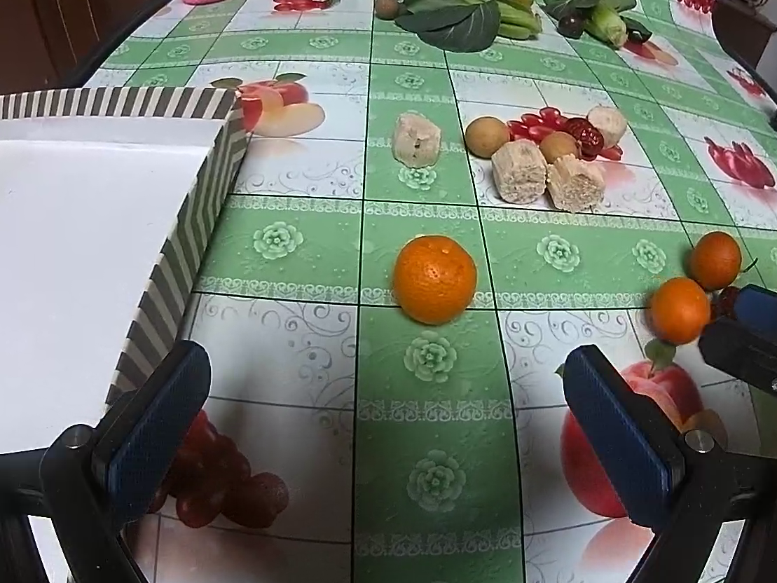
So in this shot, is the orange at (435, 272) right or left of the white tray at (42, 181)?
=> right
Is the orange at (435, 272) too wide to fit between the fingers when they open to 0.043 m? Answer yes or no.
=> no
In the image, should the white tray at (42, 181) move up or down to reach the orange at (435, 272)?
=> down
